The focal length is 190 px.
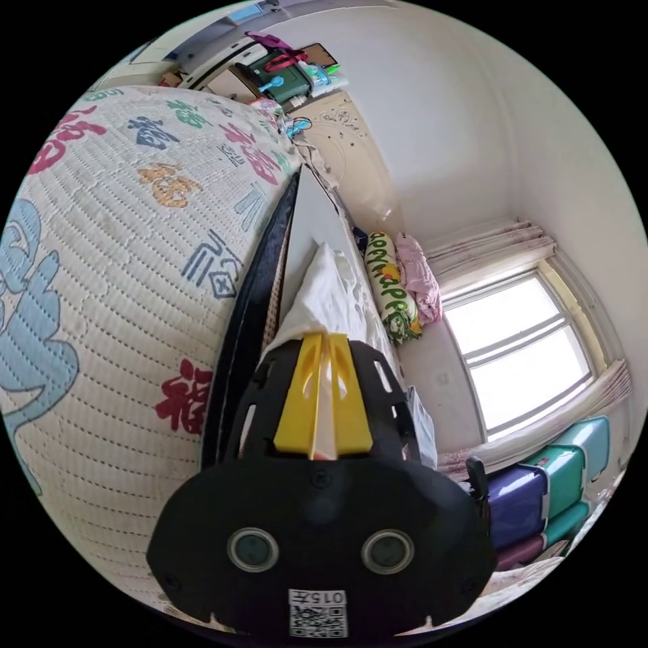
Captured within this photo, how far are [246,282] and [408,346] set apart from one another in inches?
80.41

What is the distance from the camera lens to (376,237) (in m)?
2.003

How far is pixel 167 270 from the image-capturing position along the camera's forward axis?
0.142 m

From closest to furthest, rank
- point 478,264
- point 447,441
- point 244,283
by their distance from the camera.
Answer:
point 244,283, point 447,441, point 478,264

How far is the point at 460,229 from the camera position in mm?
2244

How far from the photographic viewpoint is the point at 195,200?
183 millimetres

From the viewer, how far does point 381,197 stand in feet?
6.462

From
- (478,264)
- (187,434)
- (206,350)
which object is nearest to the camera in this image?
(187,434)

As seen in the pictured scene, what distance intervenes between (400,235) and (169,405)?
2401 mm

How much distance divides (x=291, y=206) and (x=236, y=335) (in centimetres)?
46.6

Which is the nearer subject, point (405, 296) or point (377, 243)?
point (405, 296)

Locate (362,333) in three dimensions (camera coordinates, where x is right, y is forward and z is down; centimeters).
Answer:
(11.3, 60.6, 0.5)

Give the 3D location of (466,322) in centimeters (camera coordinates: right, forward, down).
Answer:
(175.0, 201.1, -11.3)

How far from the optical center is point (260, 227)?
313 millimetres

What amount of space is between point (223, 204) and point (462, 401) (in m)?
2.081

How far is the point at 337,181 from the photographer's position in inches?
62.69

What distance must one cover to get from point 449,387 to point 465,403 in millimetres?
231

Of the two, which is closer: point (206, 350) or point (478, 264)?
point (206, 350)

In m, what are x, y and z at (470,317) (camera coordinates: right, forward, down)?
(1.815, 2.015, -0.183)

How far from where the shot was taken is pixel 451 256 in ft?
6.918

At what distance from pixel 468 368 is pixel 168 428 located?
86.10 inches

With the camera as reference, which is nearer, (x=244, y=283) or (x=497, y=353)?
(x=244, y=283)

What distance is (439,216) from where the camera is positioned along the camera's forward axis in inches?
83.60
